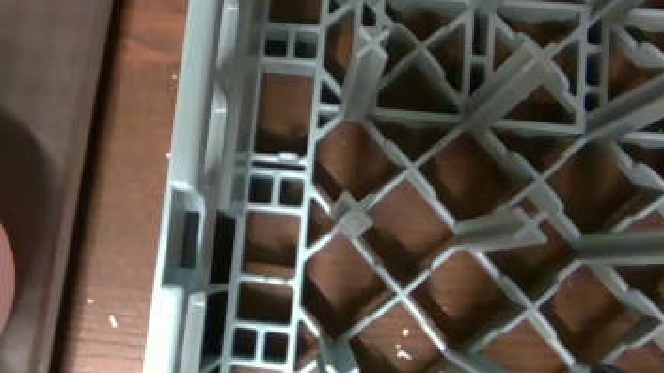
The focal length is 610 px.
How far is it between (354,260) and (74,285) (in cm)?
13.2

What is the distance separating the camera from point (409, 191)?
0.283 metres

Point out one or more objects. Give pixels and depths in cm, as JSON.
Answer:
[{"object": "grey dishwasher rack", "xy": [459, 202], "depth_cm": 28.3}, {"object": "dark brown serving tray", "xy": [74, 51], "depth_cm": 28.7}]

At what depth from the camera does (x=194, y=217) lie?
197 mm

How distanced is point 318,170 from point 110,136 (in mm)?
102

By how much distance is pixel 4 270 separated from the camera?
0.253 m

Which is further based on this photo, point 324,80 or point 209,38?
point 324,80

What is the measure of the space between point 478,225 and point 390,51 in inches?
3.66

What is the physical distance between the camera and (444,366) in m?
0.259

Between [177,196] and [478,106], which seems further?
[478,106]

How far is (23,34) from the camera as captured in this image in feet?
0.941

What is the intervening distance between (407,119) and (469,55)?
41mm

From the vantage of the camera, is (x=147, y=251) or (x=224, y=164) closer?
(x=224, y=164)

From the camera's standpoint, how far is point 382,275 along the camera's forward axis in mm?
267

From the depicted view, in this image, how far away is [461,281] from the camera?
27.9cm

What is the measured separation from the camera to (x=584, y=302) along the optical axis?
28.2cm

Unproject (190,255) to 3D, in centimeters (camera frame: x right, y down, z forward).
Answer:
(-4.6, 2.2, 19.6)

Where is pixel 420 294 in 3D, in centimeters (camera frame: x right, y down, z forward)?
(3.9, 4.8, 27.8)
